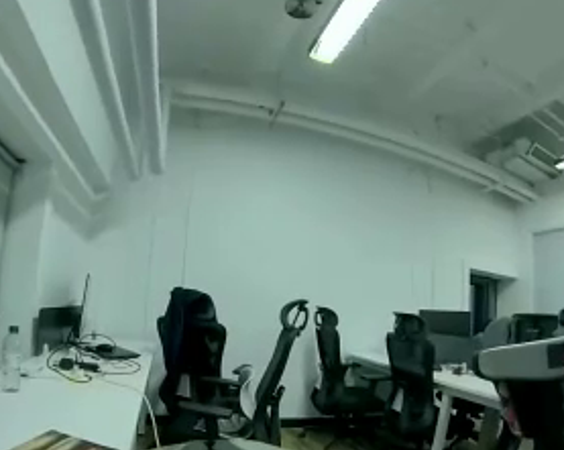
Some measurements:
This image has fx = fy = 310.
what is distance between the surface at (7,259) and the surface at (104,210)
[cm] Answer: 127.4 centimeters.
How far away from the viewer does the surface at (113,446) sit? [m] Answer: 0.506 meters.
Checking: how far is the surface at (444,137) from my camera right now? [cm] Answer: 392.6 centimeters.
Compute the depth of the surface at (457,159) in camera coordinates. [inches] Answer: 135.6 inches.
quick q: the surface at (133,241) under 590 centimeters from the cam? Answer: Yes.
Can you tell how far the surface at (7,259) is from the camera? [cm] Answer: 117.4 centimeters.
